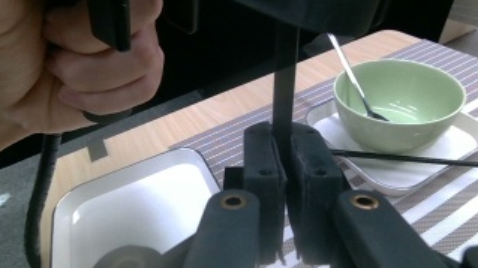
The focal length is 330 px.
(1) Is there more horizontal room between the tray at pixel (x=138, y=205) and the left edge of the photo than between it and the right edge?
Solution: No.
(2) For someone looking through this camera's viewfinder, is the tray at pixel (x=138, y=205) on their left or right?
Solution: Left.
